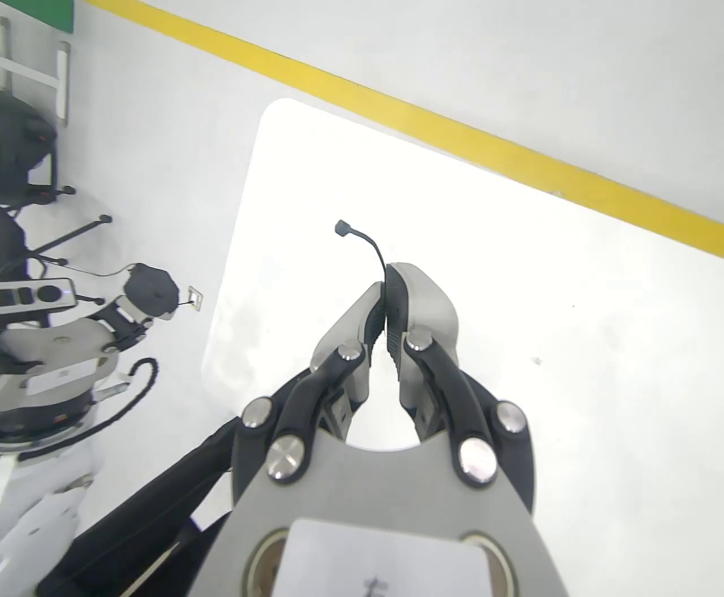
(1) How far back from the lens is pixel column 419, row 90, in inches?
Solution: 36.4 inches
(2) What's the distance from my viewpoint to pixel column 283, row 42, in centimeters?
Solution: 107.9 centimeters
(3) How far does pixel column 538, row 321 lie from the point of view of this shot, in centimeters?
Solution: 30.8 centimeters
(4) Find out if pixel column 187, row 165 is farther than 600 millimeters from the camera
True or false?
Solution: true
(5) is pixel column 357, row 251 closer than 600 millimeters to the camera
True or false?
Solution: true
